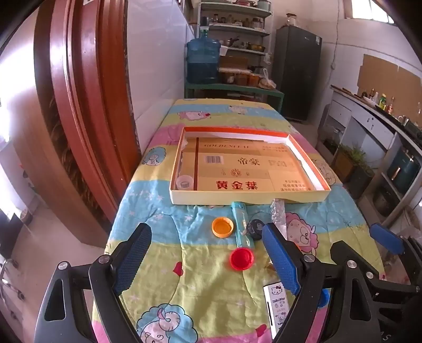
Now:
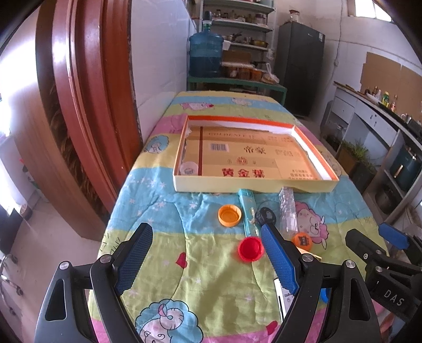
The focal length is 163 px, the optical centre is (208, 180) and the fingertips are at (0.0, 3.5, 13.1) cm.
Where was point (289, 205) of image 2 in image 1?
[279, 217]
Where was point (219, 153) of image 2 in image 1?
[214, 166]
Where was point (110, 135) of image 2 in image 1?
[109, 148]
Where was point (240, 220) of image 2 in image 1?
[232, 232]
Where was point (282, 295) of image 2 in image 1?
[270, 301]
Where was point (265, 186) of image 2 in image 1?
[257, 198]
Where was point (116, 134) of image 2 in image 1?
[115, 147]
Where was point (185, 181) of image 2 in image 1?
[181, 194]
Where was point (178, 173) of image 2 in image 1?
[175, 187]
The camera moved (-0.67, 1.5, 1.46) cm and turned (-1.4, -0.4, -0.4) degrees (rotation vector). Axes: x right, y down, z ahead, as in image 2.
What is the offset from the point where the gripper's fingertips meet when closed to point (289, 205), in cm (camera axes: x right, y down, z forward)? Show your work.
In image 1: (279, 217)
Lens distortion: too large to triangulate
Estimated depth ≈ 21.2 cm
Right of the camera ≈ 11.7 cm
Down from the camera ≈ 3.6 cm
Offset = (right, down, depth) - fingertips = (11.7, 3.6, 21.2) - (0.0, 3.5, 13.1) = (11.7, 0.1, 8.1) cm
Between the fingers? no
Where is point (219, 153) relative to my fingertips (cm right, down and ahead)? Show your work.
In image 1: (214, 166)
Lens distortion: small
With the camera's turn undone = (214, 166) rotated by (1.4, 0.4, 0.4) degrees = (215, 162)
Shift in y = 162 - 153 = 9 px, too small to triangulate
Estimated depth ≈ 31.1 cm
Right of the camera = (x - centre x) * depth / focal length = (219 - 208) * 31.1 / 163 = 2.1 cm
Down from the camera = (y - centre y) * depth / focal length = (153 - 180) * 31.1 / 163 = -5.2 cm
Offset = (right, down, depth) - fingertips = (2.1, -5.2, 31.1) - (0.0, 3.5, 13.1) = (2.1, -8.7, 18.0) cm
Between the fingers? no
